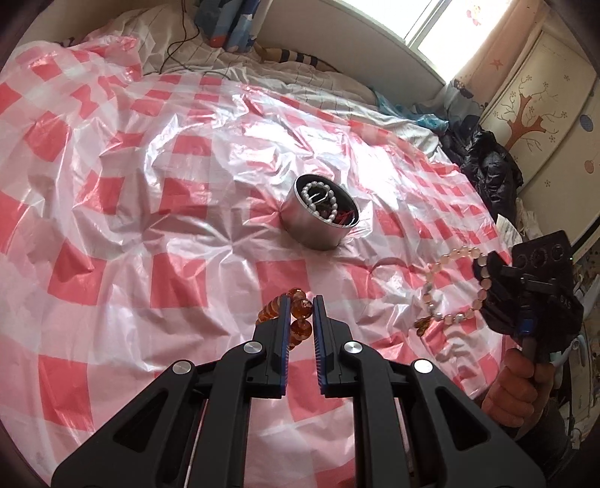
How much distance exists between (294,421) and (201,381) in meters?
0.133

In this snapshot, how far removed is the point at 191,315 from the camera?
0.575ft

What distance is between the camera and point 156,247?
0.651 feet

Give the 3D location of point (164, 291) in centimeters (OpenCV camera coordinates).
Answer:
(-11.7, 4.1, 17.7)

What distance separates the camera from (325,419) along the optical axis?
0.157 m

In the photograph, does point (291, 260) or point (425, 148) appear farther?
point (425, 148)

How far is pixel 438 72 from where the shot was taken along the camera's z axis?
36.57 inches

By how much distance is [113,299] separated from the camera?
0.146 metres

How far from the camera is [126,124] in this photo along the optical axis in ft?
0.829

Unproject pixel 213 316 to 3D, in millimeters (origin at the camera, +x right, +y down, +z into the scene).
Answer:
(-73, 62, 184)

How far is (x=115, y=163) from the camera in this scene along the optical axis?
0.691 ft

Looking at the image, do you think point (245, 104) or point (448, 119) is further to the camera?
point (448, 119)

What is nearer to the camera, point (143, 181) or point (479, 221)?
point (143, 181)

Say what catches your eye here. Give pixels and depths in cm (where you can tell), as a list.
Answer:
- amber bead bracelet (300, 326)
- white pearl bracelet (311, 186)
- pale pink bead bracelet (450, 258)
- round metal tin (315, 234): 28.0 cm
- black cable (176, 49)
- dark jacket (487, 165): 76.2 cm

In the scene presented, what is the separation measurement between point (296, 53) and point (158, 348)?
3.699ft

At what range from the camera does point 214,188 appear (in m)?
0.264

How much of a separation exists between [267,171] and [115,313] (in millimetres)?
278

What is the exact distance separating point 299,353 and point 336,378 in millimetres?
148
